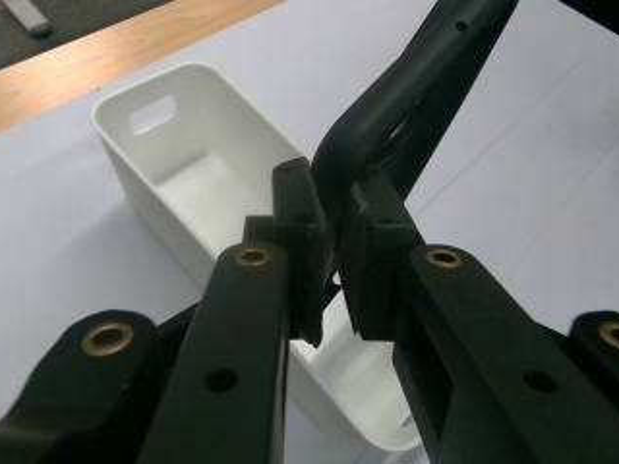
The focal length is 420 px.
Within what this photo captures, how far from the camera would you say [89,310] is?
29.6cm

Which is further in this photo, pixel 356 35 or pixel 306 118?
pixel 356 35

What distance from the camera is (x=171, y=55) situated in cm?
43.5

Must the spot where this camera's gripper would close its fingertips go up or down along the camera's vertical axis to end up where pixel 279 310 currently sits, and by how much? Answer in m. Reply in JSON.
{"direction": "down", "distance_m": 0.017}

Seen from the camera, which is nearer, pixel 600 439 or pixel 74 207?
pixel 600 439

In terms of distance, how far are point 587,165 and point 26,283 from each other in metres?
0.538

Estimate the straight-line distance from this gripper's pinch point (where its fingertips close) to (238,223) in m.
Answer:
0.248

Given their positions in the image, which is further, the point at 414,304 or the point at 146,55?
the point at 146,55

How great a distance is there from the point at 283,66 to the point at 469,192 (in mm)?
235

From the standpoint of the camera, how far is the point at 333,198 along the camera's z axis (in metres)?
0.106

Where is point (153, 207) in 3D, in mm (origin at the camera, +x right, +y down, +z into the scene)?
(-102, -16, 272)

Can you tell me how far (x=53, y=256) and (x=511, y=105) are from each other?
48.5 cm

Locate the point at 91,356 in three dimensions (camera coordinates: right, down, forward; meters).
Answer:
(-0.032, 0.018, 0.060)

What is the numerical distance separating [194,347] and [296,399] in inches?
9.61

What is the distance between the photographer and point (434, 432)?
74 millimetres

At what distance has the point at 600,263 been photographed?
0.392 metres

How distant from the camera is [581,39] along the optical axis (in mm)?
572

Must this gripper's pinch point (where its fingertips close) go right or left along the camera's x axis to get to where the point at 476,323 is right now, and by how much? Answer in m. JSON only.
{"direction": "right", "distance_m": 0.024}

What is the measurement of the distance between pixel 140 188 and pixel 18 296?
0.125 metres

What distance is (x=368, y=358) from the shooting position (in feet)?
1.019

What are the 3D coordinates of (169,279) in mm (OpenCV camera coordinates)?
(-107, 36, 317)

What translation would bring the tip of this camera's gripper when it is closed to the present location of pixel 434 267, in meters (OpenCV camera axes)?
(0.022, 0.011, -0.029)

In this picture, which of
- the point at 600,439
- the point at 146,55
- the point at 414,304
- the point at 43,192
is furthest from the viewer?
the point at 146,55

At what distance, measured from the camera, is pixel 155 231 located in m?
0.321

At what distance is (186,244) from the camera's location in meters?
0.264

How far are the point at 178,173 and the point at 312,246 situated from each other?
0.300 m

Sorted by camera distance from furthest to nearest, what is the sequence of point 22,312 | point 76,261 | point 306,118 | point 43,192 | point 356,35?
point 356,35 > point 306,118 > point 43,192 > point 76,261 > point 22,312
